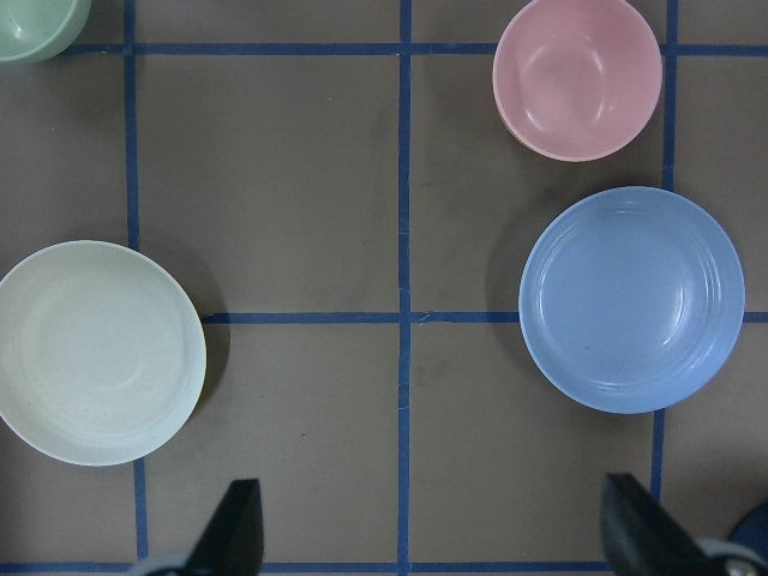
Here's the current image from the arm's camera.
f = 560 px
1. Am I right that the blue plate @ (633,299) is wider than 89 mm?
Yes
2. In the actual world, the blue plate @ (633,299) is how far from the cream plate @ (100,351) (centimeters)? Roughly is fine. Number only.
49
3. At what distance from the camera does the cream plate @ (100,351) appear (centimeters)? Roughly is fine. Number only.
51
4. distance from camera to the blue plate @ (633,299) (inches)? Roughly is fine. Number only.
20
